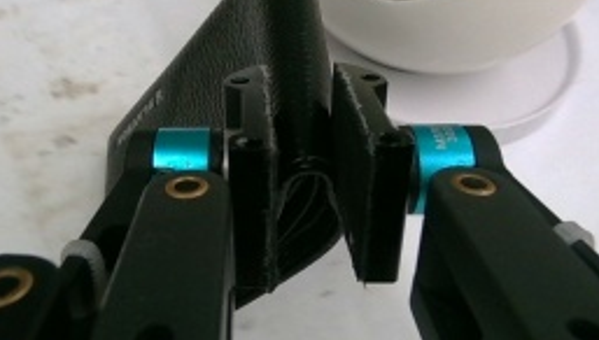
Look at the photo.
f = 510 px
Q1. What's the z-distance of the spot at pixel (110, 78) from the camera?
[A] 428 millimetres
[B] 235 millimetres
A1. B

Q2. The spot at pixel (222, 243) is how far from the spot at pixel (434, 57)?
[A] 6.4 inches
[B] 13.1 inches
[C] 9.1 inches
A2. A

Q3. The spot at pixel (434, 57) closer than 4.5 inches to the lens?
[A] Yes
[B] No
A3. B

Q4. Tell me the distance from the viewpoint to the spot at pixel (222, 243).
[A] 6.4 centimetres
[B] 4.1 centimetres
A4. A

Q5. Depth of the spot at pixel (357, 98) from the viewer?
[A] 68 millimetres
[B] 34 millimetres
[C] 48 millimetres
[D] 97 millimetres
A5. D

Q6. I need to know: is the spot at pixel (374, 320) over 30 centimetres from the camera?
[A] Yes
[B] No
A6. B

